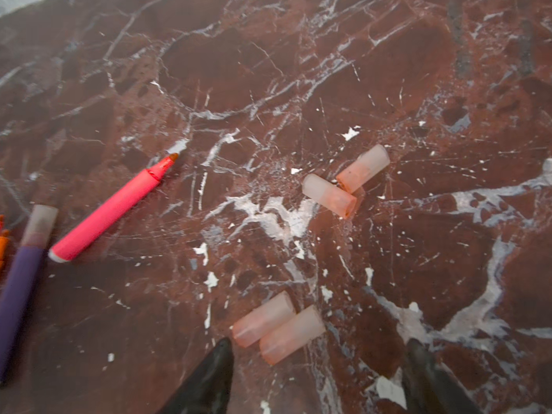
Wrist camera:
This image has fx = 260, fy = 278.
Input: Which way would a fan aimed from the red-pink pen at column 126, row 197 at the short translucent pale-pink cap tube at column 302, row 329 push the air, left or right as seen by the camera?
Output: Right
Input: If the purple pen at column 17, row 288 were turned to face the red-pink pen at column 126, row 197, would it be facing to the right or left in the photo?
Output: Right
Input: In a frame centered on the purple pen at column 17, row 288 with image x pointing right, is the x coordinate of the short translucent pale-pink cap tube at column 302, row 329 positive or negative?
Output: Positive
Input: If I push the translucent pen cap at column 38, row 230 from its right side, will it move toward the centre or away from the centre of the photo?
Output: Away from the centre
Input: To bring the translucent pen cap at column 38, row 230 within the gripper's grasp, should the gripper travel toward the camera image's right side?
Output: No
